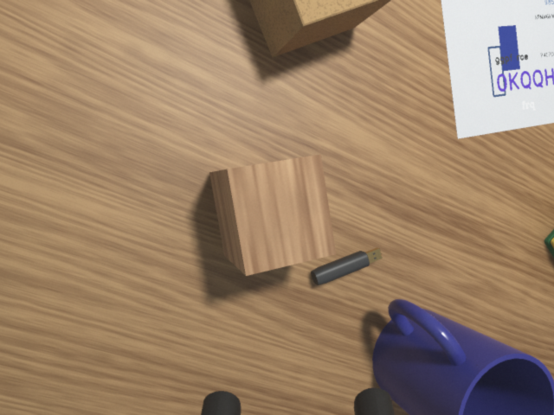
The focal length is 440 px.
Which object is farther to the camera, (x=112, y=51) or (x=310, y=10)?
(x=112, y=51)

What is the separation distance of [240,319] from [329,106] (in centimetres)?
16.3

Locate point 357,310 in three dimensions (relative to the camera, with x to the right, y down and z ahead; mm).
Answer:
(62, 78, 328)

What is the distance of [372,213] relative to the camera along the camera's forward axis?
0.327m

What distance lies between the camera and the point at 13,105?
10.20 inches

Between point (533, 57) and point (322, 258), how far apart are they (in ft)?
0.832

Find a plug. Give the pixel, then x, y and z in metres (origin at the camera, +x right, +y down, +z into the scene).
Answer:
(344, 265), at (0.049, 0.042, 0.309)

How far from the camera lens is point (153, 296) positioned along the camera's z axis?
0.286m

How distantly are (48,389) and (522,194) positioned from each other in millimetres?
382

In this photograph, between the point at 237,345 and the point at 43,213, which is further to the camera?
the point at 237,345

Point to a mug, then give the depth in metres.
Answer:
(454, 375), 0.253 metres

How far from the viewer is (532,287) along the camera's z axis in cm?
37.5

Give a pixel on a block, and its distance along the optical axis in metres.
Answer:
(273, 213), 0.234 metres

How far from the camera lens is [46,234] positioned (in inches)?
10.52

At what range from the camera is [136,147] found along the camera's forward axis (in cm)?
27.8

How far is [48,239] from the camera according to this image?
0.878 ft

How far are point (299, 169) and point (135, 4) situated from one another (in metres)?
0.149

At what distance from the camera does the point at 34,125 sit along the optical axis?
0.263m

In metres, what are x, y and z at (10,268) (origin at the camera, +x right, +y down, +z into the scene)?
(-0.154, 0.036, 0.263)
